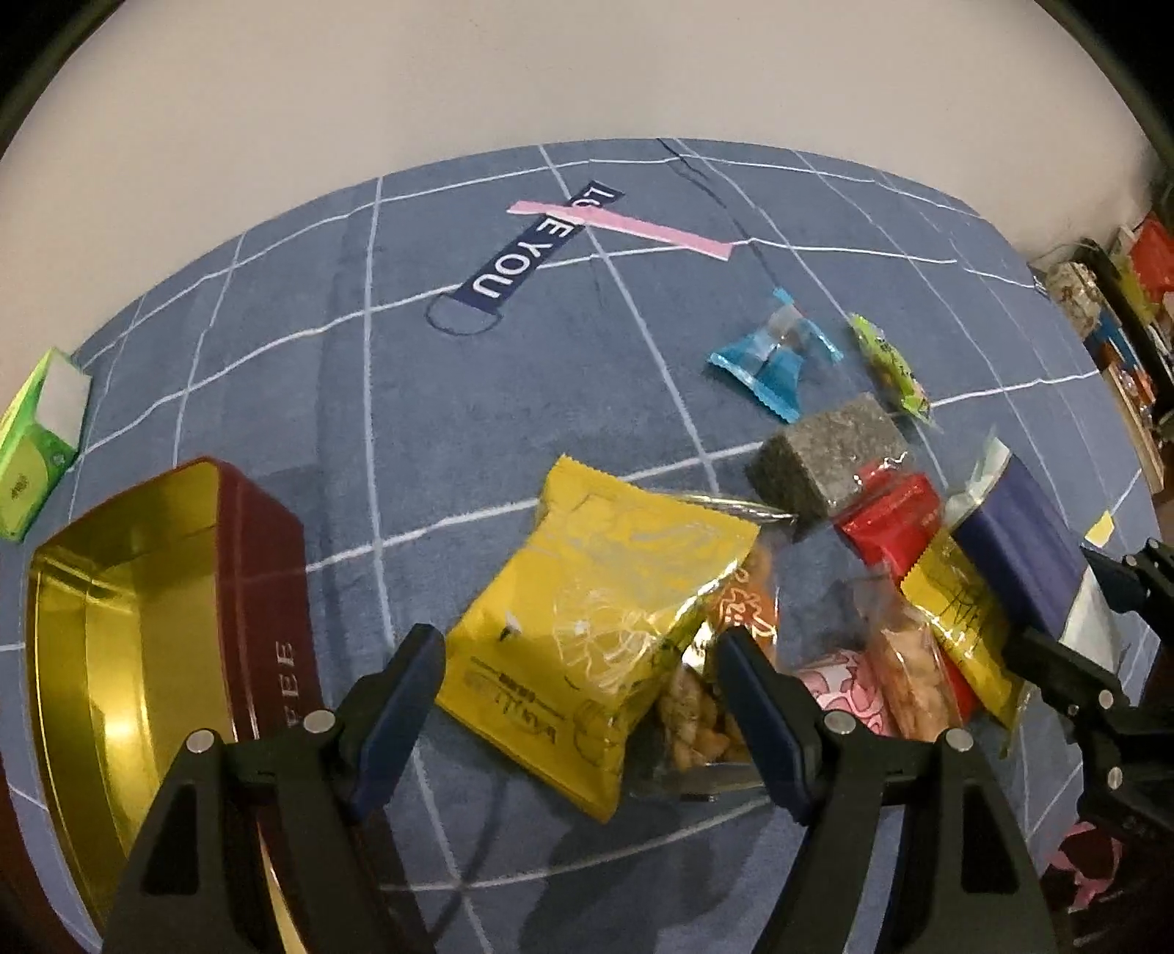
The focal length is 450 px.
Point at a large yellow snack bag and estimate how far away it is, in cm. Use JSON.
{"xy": [560, 657], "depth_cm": 11.3}
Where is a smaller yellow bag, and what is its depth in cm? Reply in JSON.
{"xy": [943, 584], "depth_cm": 12.5}
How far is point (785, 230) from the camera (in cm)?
23.2
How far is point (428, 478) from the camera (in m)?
0.161
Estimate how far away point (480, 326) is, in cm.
18.9
